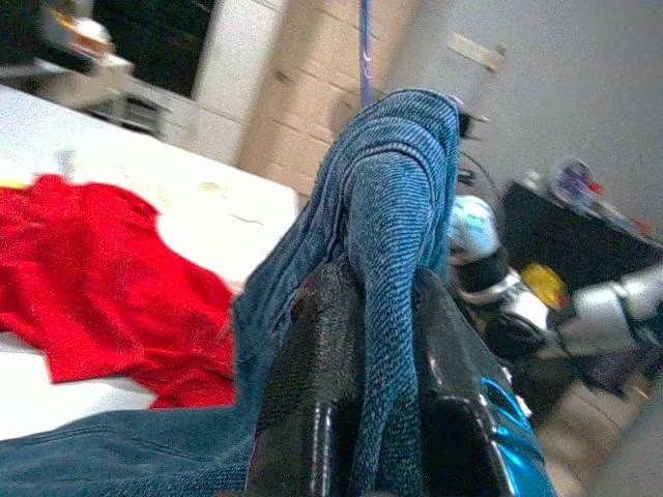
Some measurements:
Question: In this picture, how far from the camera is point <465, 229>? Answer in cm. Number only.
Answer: 42.6

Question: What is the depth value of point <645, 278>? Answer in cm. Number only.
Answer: 43.2

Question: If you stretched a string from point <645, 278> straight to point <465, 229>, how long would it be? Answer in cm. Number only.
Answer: 19.8

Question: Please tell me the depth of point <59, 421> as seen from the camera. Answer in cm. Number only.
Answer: 32.0

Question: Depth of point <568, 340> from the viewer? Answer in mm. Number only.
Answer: 467

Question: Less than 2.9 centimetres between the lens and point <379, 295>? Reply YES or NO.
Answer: NO

